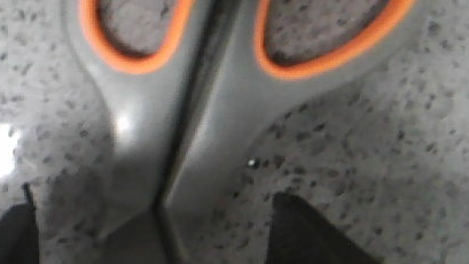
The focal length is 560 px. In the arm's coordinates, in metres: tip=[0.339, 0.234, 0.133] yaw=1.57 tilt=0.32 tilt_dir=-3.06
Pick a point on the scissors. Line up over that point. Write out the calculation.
Scissors: pixel (184, 134)
Where the gripper would land: (163, 227)
Offset right in the picture ~ 0.005 m
Offset up in the picture ~ 0.021 m
Picture right, in the arm's axes = (cos(yaw), sin(yaw)) = (cos(1.57), sin(1.57)) = (0.001, 1.000)
Picture up, in the arm's axes = (-sin(yaw), cos(yaw)) = (-1.000, 0.001)
Move = offset right * picture right + offset up * picture up = 0.005 * (0.001, 1.000) + 0.021 * (-1.000, 0.001) = (-0.021, 0.005) m
Goal = tip + move = (0.339, 0.234) + (-0.021, 0.005) = (0.318, 0.239) m
Distance to move = sqrt((-0.021)**2 + 0.005**2) = 0.022 m
Lined up already (within 0.02 m)? 0.022 >= 0.02, so no
